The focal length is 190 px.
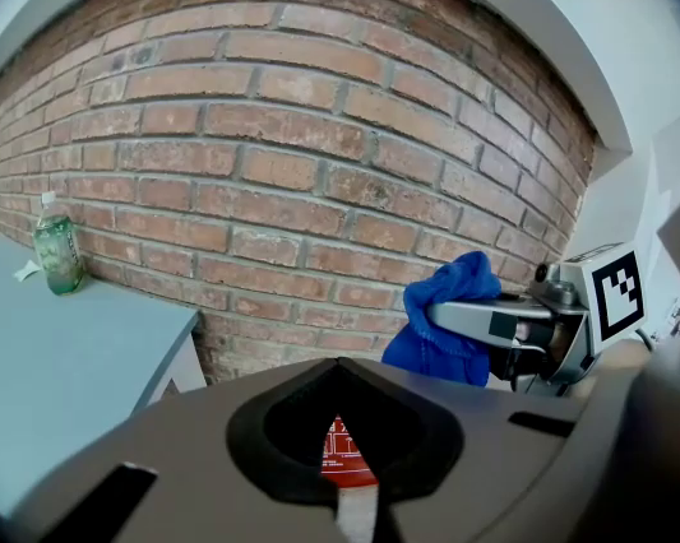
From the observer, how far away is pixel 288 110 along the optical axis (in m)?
0.210

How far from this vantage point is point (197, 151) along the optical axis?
214 millimetres

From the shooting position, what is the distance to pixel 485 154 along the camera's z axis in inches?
10.28

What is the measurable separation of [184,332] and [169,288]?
0.096m

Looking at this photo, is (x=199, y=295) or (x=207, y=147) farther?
(x=199, y=295)

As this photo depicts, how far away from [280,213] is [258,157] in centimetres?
8.7

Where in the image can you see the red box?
(341, 450)

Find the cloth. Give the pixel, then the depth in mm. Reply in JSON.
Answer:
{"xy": [436, 356], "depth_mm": 146}

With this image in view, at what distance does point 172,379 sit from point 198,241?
31.5 centimetres

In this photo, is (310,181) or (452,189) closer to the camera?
(310,181)

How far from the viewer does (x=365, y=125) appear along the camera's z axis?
9.09 inches

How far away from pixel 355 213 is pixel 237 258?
20.3 cm

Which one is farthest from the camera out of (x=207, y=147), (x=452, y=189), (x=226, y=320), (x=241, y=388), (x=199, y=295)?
(x=226, y=320)

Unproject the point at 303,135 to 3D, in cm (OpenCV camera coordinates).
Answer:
(-5.1, -18.6, 22.9)

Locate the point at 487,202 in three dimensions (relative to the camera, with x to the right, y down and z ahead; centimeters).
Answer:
(28.0, -13.0, 30.0)

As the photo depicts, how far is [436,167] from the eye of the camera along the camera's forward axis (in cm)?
26.6

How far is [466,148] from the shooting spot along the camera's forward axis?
0.837ft

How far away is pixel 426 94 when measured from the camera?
8.42 inches

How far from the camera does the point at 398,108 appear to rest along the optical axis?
0.223m
